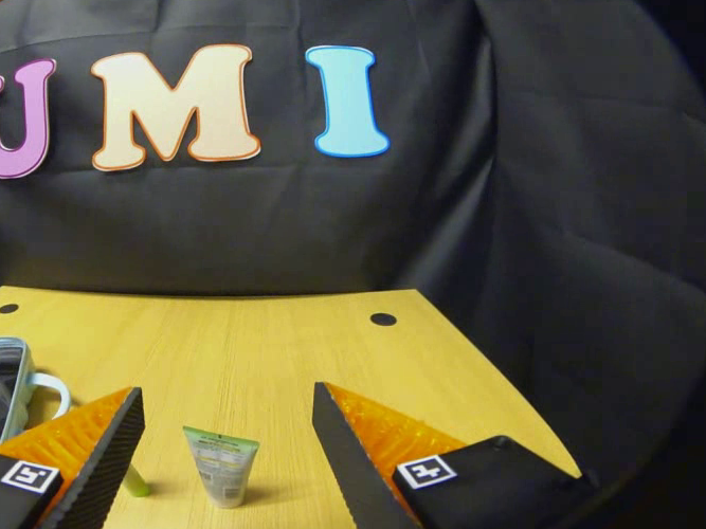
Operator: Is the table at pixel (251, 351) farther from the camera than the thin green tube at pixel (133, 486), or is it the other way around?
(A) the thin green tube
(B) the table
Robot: B
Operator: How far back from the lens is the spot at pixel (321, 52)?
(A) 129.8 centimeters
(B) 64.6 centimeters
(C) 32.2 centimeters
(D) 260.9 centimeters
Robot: B
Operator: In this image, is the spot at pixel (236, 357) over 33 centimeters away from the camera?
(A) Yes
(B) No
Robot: A
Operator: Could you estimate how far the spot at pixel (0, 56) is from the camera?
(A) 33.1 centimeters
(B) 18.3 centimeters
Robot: A
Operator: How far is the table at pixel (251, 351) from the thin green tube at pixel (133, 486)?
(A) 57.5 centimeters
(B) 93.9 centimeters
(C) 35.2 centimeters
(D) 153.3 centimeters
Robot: C
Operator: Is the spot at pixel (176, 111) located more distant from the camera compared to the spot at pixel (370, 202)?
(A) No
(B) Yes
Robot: A
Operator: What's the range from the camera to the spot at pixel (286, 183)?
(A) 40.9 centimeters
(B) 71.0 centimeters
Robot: B
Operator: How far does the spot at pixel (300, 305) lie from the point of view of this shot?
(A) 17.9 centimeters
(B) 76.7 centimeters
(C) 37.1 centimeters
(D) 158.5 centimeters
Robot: B
